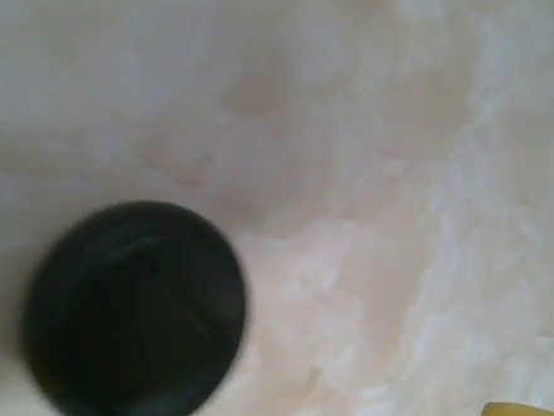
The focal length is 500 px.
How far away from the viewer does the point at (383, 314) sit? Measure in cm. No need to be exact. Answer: 17
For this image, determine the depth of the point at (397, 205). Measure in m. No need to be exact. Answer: 0.18
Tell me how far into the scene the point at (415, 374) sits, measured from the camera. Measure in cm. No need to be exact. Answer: 18
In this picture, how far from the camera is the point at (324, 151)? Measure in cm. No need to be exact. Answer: 15
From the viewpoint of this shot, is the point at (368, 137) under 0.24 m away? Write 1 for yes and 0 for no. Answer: 1
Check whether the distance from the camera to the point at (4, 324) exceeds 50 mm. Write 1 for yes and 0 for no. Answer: 1
